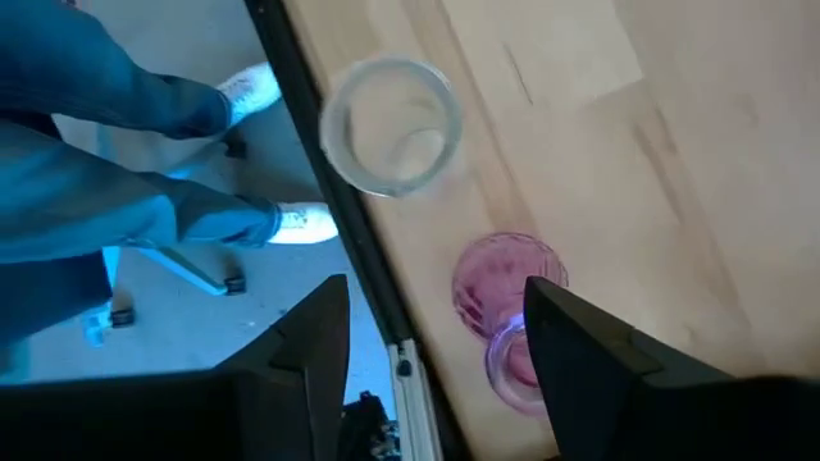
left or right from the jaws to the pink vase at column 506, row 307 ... Right.
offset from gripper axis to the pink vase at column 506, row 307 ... Right 5.3 cm, down 8.7 cm.
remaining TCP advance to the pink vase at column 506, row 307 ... 13.9 cm.
